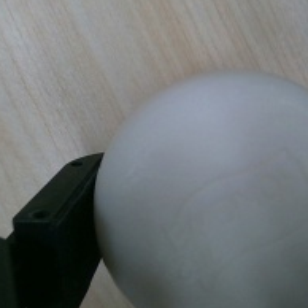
Taking depth into account, the plain white ball at [234, 203] and pixel [51, 281] are 3.7 cm apart.
Taking depth into account, pixel [105, 81] and pixel [151, 134] are 4.7 cm apart.
Taking depth into account, pixel [105, 277] and pixel [58, 307] are 5.1 cm apart.
Taking depth into account, pixel [210, 157] and pixel [153, 166] are 1.1 cm apart.
